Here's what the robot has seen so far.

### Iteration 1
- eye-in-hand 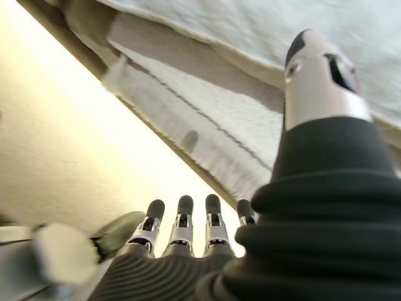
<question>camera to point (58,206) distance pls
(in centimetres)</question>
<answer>41.1 cm.</answer>

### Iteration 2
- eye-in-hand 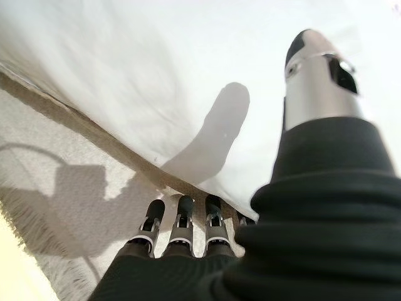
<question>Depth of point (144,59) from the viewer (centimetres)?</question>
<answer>11.0 cm.</answer>
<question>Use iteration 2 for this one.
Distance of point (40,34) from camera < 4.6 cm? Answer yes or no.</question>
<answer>No.</answer>
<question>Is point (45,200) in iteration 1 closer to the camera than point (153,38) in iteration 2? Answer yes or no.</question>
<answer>No.</answer>
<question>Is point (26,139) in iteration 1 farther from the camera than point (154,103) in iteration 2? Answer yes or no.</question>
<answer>Yes.</answer>
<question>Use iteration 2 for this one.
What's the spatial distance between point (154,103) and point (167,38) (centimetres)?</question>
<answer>3.6 cm.</answer>
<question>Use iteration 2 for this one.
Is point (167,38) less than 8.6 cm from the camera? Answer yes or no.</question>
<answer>No.</answer>
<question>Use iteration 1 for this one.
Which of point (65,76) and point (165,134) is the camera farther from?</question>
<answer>Point (65,76).</answer>
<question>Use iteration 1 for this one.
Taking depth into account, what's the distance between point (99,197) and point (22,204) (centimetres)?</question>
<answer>15.0 cm.</answer>
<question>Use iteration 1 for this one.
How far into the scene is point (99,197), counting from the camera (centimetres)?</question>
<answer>42.7 cm.</answer>
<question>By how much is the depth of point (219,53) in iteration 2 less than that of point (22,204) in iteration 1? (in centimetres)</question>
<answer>28.3 cm.</answer>
